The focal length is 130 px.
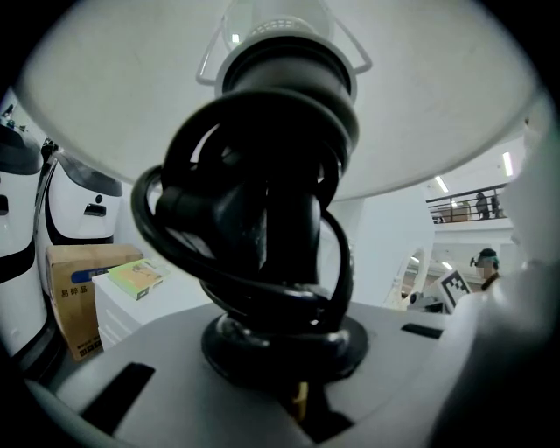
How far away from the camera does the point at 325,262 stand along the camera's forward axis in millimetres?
922

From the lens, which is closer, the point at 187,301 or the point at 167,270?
the point at 187,301

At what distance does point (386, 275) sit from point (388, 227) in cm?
46.8

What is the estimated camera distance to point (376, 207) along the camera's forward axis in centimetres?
103.7

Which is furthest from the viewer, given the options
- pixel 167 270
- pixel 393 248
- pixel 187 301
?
pixel 393 248

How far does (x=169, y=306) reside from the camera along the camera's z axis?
33.4cm

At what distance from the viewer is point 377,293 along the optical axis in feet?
3.352

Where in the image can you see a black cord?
[249, 249]

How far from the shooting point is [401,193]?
1.123 meters

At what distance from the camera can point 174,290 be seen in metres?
0.425

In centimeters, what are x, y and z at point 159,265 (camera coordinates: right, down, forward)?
(-58.0, 20.5, 49.3)

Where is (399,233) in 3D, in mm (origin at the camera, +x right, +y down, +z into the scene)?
(1238, 102, 1090)

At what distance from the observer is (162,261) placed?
1.808 ft

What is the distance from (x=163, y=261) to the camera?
55.7 cm

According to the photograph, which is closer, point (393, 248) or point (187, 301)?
point (187, 301)

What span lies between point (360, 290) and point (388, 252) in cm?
45.7

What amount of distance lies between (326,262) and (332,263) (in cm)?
6.8

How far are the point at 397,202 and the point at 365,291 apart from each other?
96.0 centimetres
